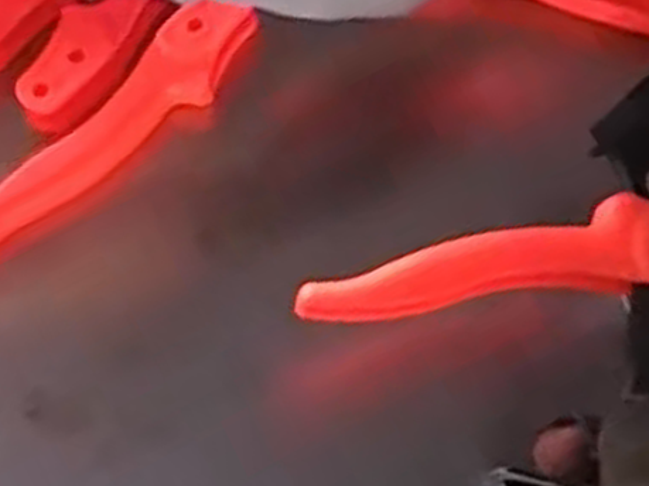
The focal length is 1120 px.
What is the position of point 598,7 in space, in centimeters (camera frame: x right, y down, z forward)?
(9.9, -8.5, 40.1)

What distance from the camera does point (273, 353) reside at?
0.37 metres

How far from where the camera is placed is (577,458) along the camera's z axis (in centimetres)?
30.6

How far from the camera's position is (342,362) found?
36.4 centimetres

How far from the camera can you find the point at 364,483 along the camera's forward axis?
0.35 meters

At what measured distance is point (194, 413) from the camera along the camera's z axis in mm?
363

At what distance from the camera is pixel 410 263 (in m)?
0.31

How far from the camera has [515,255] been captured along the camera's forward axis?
31.0 cm

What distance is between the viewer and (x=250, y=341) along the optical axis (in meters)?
0.37

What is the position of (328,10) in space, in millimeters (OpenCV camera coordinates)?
(1, -60, 284)

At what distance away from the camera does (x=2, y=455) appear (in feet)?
1.17

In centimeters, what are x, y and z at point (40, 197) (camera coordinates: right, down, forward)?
(-9.4, -1.5, 36.8)
